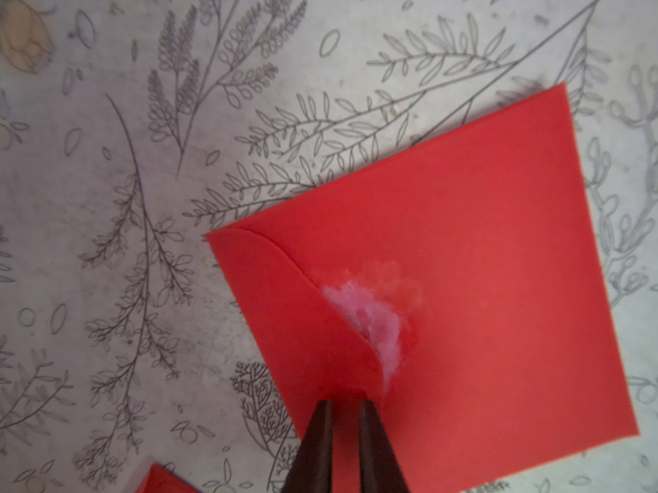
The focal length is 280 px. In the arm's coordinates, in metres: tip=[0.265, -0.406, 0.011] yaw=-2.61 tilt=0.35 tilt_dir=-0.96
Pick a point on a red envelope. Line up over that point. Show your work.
Red envelope: pixel (448, 238)
Where the gripper would land: (352, 409)
Error right in the picture ~ 0.029 m
Error up in the picture ~ 0.054 m
Picture right, in the arm's axes = (cos(yaw), sin(yaw)) = (cos(-2.61), sin(-2.61)) = (-0.862, -0.507)
Picture up, in the arm's axes = (-sin(yaw), cos(yaw)) = (0.507, -0.862)
Move = error right * picture right + error up * picture up = 0.029 * (-0.862, -0.507) + 0.054 * (0.507, -0.862) = (0.002, -0.061) m
Goal = tip + move = (0.265, -0.406) + (0.002, -0.061) = (0.267, -0.467) m
Distance to move = sqrt(0.002**2 + (-0.061)**2) = 0.061 m
Lined up already (within 0.02 m)? 0.061 >= 0.02, so no
